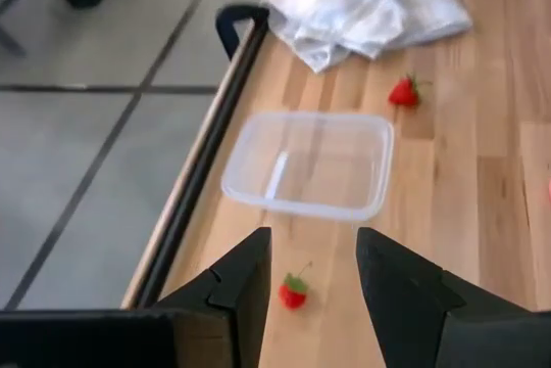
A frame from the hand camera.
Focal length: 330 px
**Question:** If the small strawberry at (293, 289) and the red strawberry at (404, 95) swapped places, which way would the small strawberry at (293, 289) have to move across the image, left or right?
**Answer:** right

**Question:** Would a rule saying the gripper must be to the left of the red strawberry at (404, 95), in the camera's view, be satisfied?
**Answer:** yes

